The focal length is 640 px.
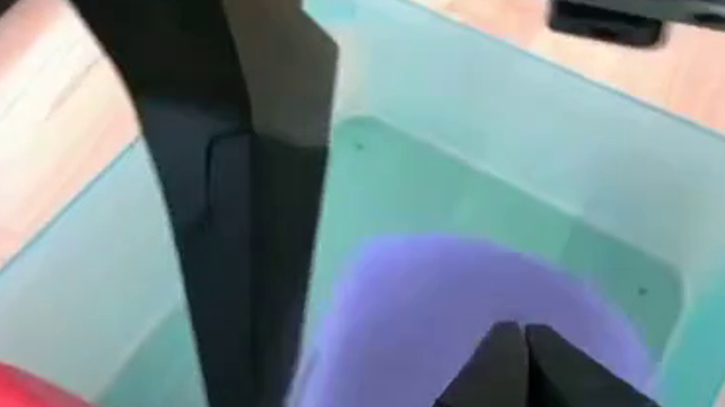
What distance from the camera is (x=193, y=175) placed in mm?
81

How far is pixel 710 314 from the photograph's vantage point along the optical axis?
0.214 meters

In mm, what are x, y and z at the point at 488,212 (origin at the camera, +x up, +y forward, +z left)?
(-4, 249, -51)

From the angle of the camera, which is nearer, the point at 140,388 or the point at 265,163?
the point at 265,163

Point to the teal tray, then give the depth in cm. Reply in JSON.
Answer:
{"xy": [724, 212], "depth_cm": 23.4}

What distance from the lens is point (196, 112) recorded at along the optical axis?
3.13 inches

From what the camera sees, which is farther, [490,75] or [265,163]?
[490,75]

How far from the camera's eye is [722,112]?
0.259m

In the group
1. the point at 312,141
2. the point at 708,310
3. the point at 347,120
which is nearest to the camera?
the point at 312,141

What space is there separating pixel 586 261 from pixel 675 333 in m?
0.041

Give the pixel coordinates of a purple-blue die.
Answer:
(479, 300)

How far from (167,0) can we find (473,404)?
0.181 feet

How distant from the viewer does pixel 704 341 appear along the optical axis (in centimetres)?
21.0

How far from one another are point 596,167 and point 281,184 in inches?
7.61

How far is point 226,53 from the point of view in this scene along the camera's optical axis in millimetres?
73

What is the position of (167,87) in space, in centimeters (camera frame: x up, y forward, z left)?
(1.3, 7.8, 2.2)

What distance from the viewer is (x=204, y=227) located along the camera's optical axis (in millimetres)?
82

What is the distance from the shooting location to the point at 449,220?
24.9 centimetres

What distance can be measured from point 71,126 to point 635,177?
9.56 inches
